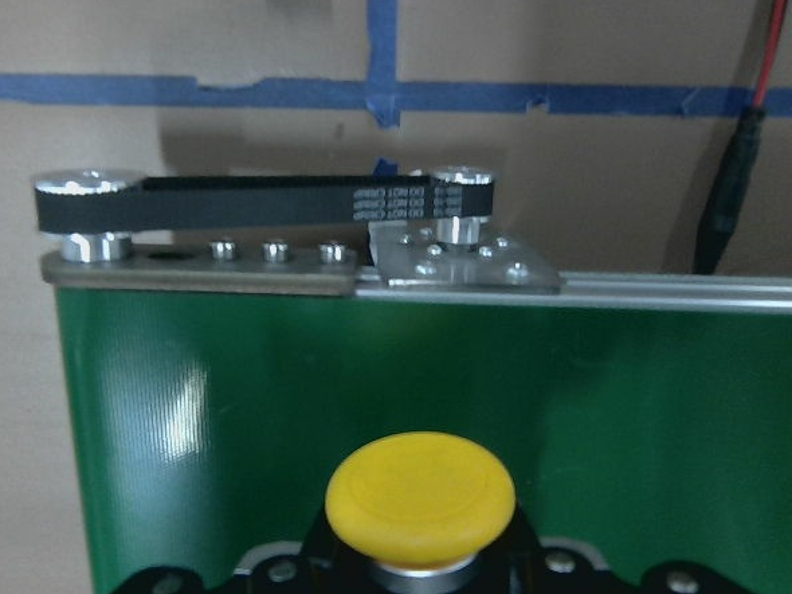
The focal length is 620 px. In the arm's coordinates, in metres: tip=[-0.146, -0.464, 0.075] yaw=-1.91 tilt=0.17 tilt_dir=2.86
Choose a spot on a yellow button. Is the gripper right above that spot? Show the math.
Yellow button: pixel (418, 493)
Where the gripper would land: (396, 371)
Error right in the image ≈ -0.002 m
Error up in the image ≈ 0.026 m (as if seen from straight overhead; perspective puts the point's pixel below the landing spot)
Image right, in the arm's axes = (cos(yaw), sin(yaw)) = (cos(-1.91), sin(-1.91)) = (-0.333, -0.943)
Image up, in the arm's axes = (-sin(yaw), cos(yaw)) = (0.943, -0.333)
Move = error right × image right + error up × image up = -0.002 × (-0.333, -0.943) + 0.026 × (0.943, -0.333) = (0.025, -0.007) m
New position = tip + move = (-0.146, -0.464) + (0.025, -0.007) = (-0.121, -0.471) m
Length of the move = √(0.025² + (-0.007)²) = 0.026 m
Lined up (within 0.02 m)? 0.026 ≥ 0.02, so no
